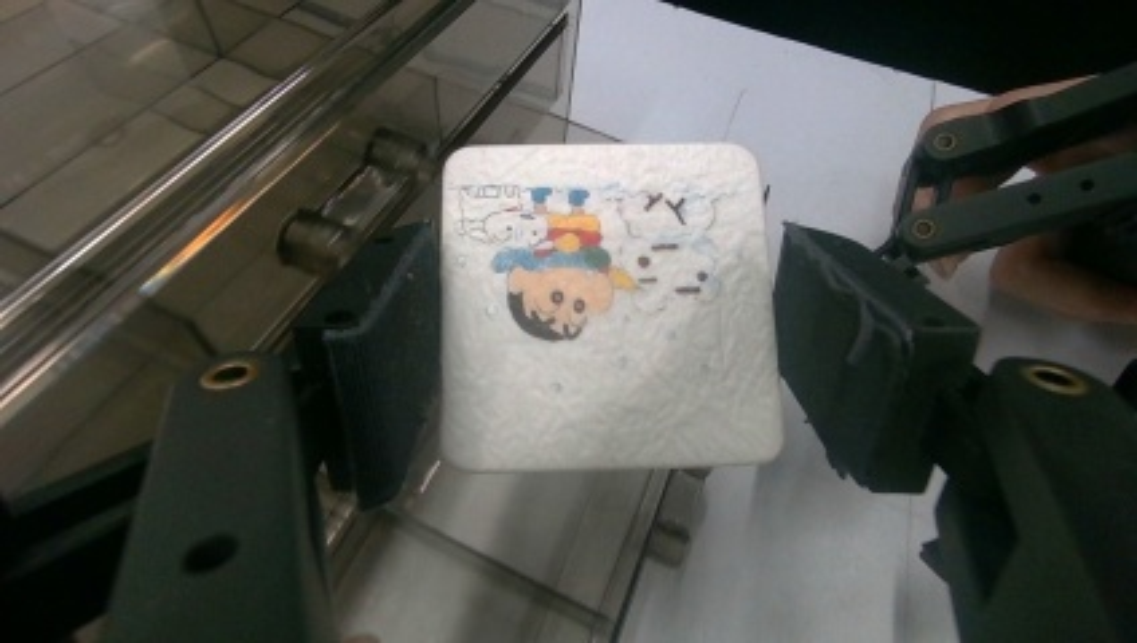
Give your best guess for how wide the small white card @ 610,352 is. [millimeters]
It measures about 53 mm.
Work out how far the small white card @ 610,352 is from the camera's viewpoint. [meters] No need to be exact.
Somewhere near 0.09 m.
